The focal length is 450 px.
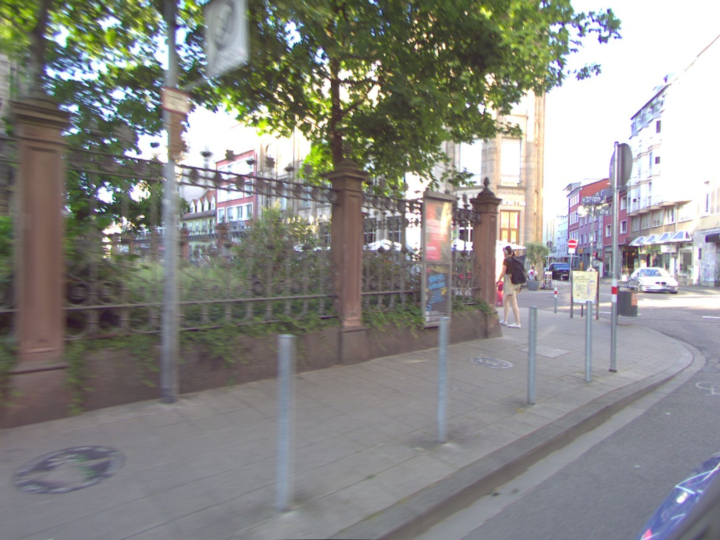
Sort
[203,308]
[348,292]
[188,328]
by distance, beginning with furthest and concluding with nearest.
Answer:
1. [348,292]
2. [203,308]
3. [188,328]

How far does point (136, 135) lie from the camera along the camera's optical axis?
4.01 meters

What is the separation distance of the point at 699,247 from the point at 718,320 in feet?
98.0

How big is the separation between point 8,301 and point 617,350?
27.2ft

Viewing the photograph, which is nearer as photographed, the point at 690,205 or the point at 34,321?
the point at 34,321

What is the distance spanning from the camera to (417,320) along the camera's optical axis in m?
6.68

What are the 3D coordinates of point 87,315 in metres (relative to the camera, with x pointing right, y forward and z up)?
(-2.69, 4.25, -0.43)

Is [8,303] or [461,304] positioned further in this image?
[461,304]

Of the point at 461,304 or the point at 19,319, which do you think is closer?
the point at 19,319

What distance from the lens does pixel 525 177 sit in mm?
35498

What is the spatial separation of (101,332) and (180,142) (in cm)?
179

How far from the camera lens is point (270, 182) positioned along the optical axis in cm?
499

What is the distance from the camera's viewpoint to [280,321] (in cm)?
514

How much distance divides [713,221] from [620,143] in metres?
36.5

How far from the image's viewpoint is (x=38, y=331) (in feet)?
11.1

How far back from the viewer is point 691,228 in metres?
37.9

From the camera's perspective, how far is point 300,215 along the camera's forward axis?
31.5ft

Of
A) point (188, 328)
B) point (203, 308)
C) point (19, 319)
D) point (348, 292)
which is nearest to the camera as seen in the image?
point (19, 319)

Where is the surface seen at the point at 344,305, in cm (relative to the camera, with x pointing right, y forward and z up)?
(-20, 574, -43)

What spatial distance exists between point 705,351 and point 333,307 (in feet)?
22.2

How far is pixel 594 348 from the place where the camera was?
303 inches

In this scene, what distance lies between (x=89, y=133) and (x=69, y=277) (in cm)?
124

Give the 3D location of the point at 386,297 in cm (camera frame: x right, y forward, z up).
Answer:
(40, 681, -40)
